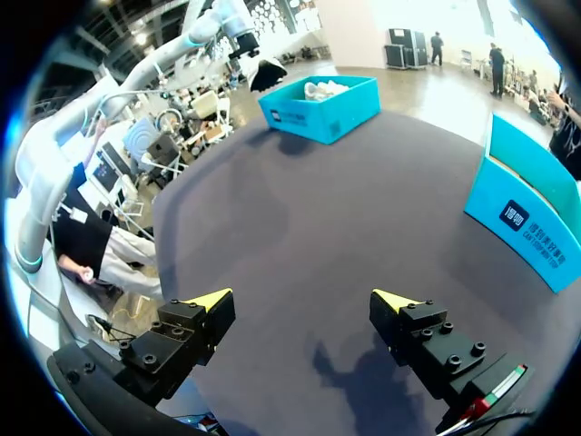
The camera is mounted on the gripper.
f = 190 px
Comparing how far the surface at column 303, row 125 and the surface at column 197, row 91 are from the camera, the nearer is the surface at column 303, row 125.
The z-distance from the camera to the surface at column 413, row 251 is 29 cm.
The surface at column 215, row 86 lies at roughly 520 cm from the camera.
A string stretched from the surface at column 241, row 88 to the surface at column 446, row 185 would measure 758 cm.
